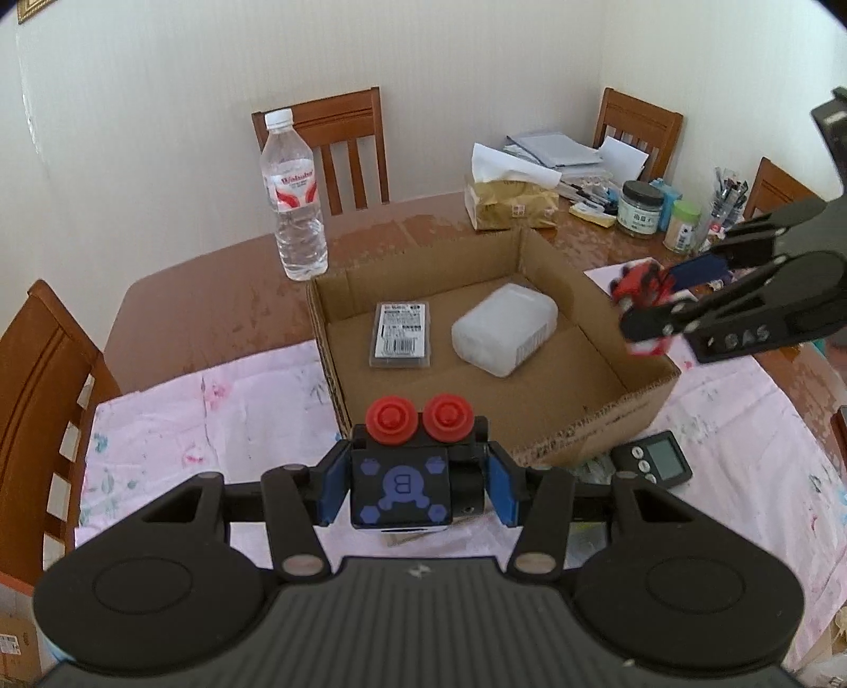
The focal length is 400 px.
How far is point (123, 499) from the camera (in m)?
0.275
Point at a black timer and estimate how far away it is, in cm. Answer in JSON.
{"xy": [654, 457], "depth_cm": 28.2}
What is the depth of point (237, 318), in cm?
45.2
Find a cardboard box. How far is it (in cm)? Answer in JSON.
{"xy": [580, 395], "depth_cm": 32.5}
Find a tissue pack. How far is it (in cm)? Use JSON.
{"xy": [501, 204], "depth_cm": 52.9}
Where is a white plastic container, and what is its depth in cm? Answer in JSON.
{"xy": [501, 331], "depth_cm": 32.7}
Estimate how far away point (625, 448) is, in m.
0.290
